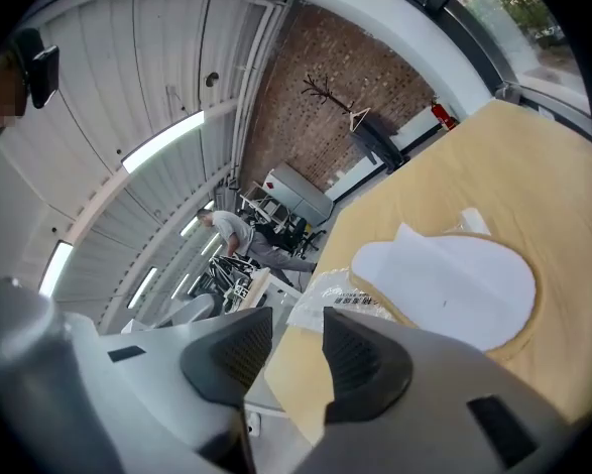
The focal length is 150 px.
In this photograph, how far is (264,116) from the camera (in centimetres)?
243.4

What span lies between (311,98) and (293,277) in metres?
2.996

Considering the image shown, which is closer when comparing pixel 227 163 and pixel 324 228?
pixel 324 228

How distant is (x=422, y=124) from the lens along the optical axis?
1.387m

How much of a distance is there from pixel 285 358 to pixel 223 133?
382.7 cm

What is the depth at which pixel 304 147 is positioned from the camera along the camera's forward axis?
8.717 ft

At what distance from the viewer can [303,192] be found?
10.129 ft

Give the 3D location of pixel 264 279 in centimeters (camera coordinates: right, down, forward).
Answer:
(-22.0, 30.2, 104.1)

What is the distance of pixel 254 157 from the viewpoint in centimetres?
342.5

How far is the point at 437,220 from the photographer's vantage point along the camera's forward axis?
18.2cm

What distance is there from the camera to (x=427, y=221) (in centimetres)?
20.1

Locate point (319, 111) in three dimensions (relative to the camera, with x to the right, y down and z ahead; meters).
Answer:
(0.361, -1.980, 1.981)

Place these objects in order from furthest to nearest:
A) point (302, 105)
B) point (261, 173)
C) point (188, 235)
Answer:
point (188, 235) → point (261, 173) → point (302, 105)

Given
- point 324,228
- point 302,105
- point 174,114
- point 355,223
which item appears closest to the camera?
point 355,223

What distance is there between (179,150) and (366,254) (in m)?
3.104

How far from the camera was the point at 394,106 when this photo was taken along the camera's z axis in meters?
1.413

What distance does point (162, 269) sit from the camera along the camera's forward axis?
3973mm

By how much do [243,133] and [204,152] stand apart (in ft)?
2.987

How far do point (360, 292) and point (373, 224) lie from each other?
180mm

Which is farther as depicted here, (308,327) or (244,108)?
(244,108)

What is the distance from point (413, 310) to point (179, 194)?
3.888 meters

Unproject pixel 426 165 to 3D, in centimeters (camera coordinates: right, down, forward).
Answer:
(30.0, -16.4, 26.8)
